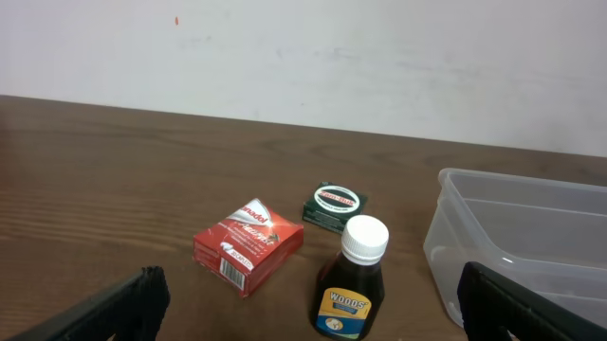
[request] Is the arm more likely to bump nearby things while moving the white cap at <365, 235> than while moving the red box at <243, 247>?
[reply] no
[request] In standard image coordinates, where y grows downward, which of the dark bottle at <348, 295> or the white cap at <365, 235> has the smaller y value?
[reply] the white cap
